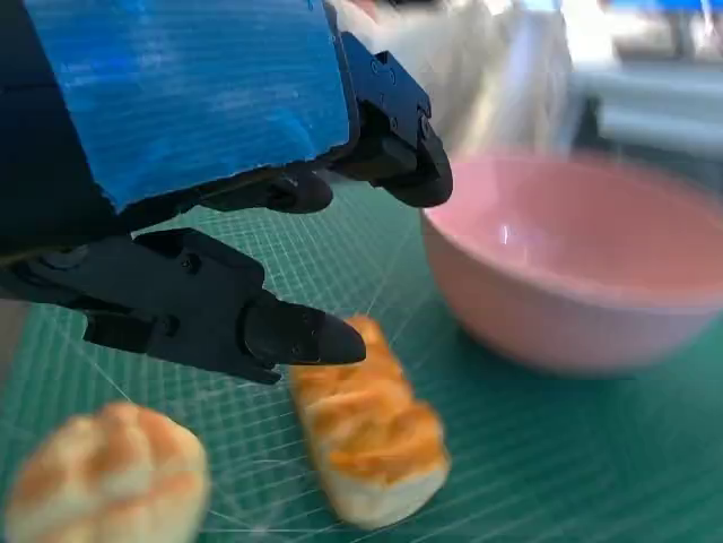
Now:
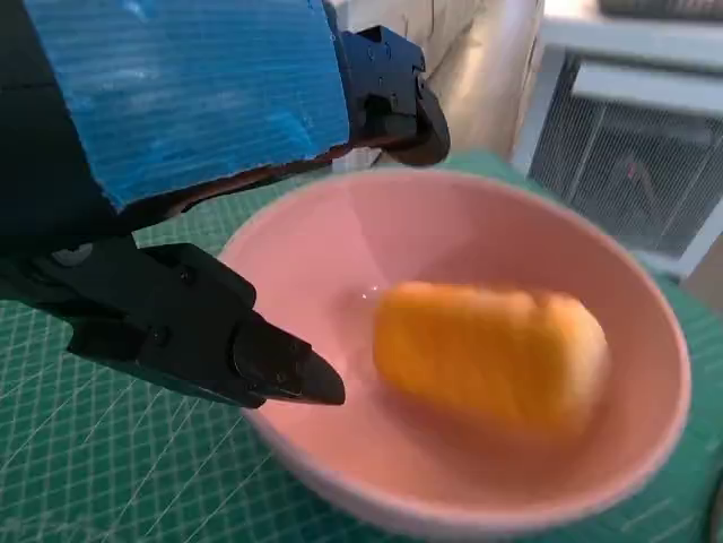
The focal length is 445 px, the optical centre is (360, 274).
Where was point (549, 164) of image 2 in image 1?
hidden
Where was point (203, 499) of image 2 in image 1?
hidden
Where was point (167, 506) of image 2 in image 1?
hidden
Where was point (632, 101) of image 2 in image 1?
[653, 139]
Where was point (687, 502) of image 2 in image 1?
out of view
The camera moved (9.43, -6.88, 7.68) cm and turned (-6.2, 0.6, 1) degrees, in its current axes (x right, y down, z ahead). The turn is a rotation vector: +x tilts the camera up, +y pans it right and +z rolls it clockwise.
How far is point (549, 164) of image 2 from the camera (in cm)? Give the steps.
Same point in image 1: hidden, so can't triangulate
Depth by eye ≈ 87.8 cm
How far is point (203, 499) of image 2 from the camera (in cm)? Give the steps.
Same point in image 1: hidden, so can't triangulate
Depth by eye ≈ 21.6 cm
